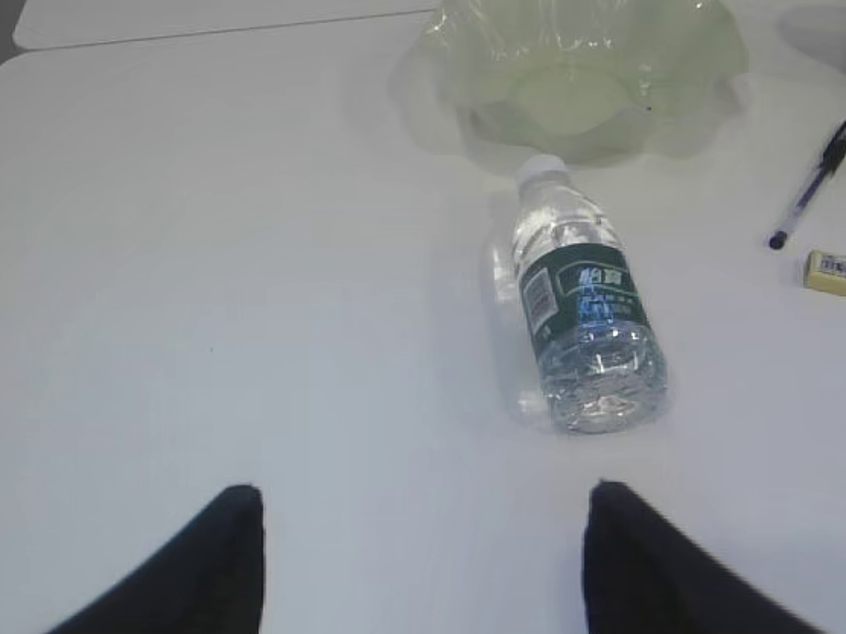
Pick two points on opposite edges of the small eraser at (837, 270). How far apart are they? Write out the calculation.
Actual span ≈ 2.3 cm
Edge pixels: (833, 293), (841, 256)
Apparent span = √((841 - 833)² + (293 - 256)²) = 38 px
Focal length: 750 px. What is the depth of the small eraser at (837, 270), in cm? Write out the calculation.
Distance = focal length · actual span / apparent span = 750 · 2.3 / 38 = 45.4 cm
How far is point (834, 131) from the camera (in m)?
0.529
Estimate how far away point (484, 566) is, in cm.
34.8
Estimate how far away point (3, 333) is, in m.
0.451
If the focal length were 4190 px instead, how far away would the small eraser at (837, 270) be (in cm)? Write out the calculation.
Distance = focal length · actual span / apparent span = 4190 · 2.3 / 38 = 253.6 cm
